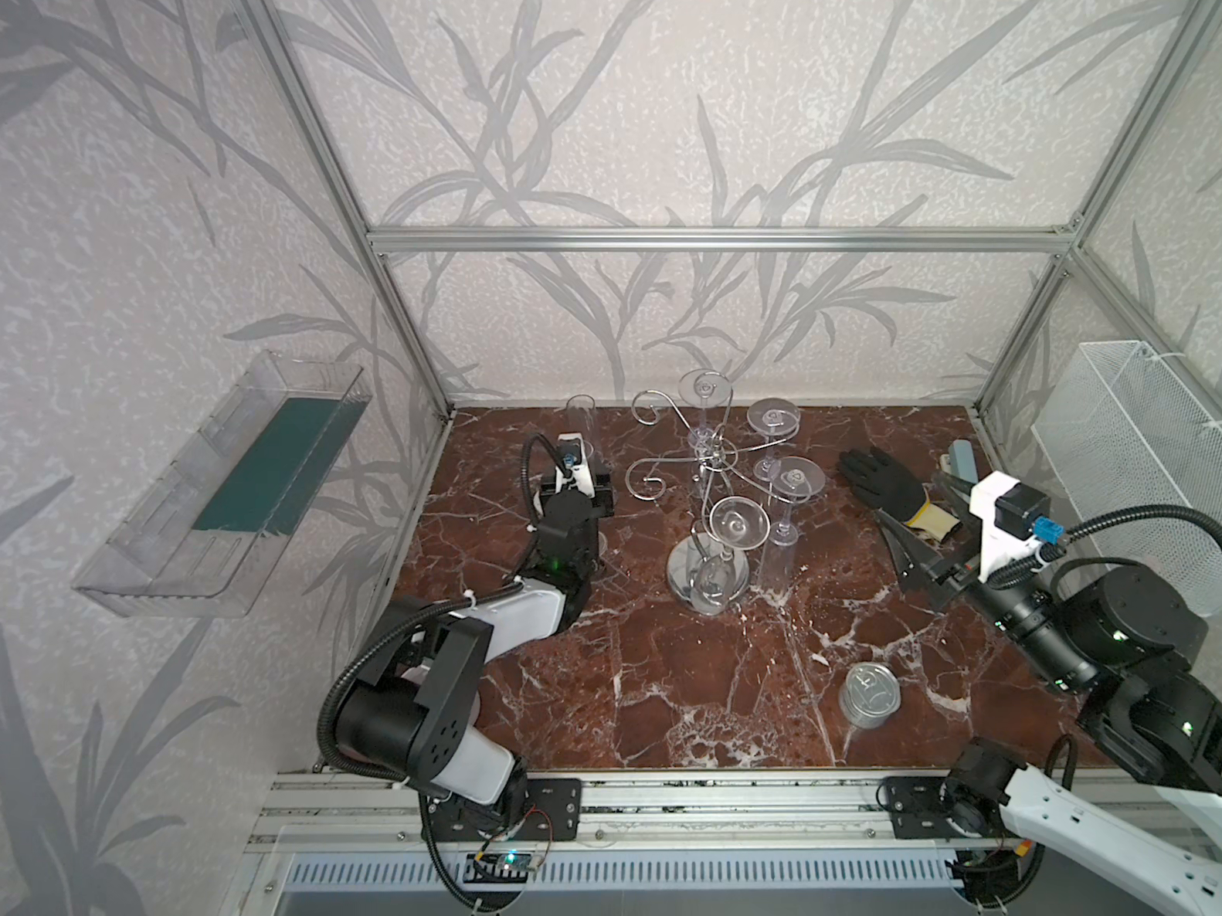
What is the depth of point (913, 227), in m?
0.978
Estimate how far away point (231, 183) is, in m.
0.710
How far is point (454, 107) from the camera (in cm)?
82.6
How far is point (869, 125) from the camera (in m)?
0.857
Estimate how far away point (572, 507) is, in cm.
69.0
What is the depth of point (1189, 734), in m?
0.415
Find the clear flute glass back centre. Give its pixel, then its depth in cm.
(706, 389), 76.8 cm
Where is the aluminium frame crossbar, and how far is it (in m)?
(376, 242), 0.961 m
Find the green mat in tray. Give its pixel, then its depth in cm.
(290, 459), 65.6 cm
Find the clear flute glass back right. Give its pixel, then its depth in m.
(773, 415), 0.771 m
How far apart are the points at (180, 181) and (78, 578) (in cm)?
43.8
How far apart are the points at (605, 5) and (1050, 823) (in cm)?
109.7
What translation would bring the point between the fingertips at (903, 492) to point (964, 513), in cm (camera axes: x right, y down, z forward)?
6.2, 2.1, 0.3
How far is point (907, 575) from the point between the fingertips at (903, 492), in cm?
8.3
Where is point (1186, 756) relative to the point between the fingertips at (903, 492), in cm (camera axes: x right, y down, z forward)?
14.3, 17.8, -15.5
